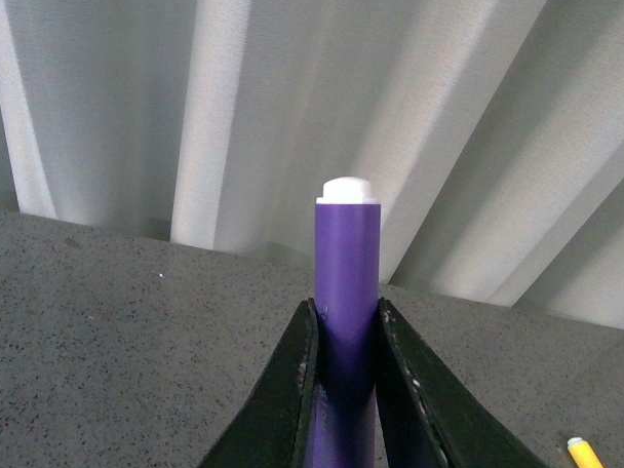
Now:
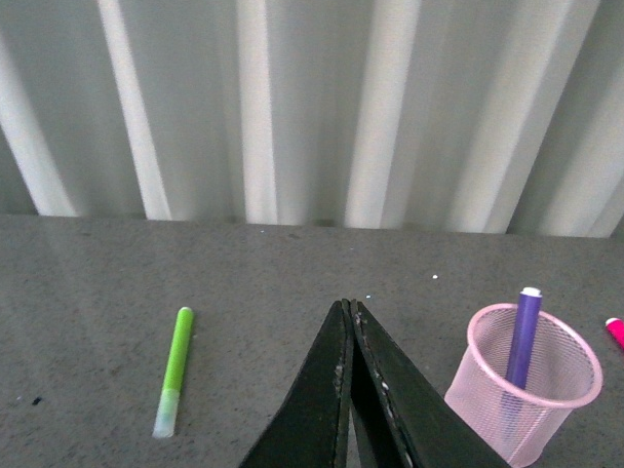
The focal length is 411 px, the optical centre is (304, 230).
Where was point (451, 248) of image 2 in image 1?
[304, 297]
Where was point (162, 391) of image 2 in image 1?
out of view
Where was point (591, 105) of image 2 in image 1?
[520, 132]
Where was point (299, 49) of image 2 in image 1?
out of view
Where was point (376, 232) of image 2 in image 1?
[204, 255]
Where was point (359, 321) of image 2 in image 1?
on the gripper
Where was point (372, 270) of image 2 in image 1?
[166, 317]
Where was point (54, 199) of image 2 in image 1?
out of view
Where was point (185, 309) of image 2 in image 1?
out of view
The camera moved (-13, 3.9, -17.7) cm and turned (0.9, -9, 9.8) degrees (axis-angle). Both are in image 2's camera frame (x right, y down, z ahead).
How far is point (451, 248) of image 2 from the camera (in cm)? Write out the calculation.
In image 1: (304, 297)
Lens distortion: small
Without the rotation = (304, 297) rotated by (-0.9, 9, -9.8) degrees = (381, 298)
Parallax in x = 381 - 451 = -70 px
Pixels from centre = 381 - 304 = 77 px
Depth = (focal length × move right - pixels from centre × move ahead) / parallax = (411 × (-13) - 77 × (-17.7)) / (-70) = (-5343 - (-1362.9)) / (-70) = -3980.1 / (-70) = 56.9 cm
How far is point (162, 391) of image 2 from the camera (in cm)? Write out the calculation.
In image 1: out of view, so can't triangulate
Depth ≈ 35.5 cm
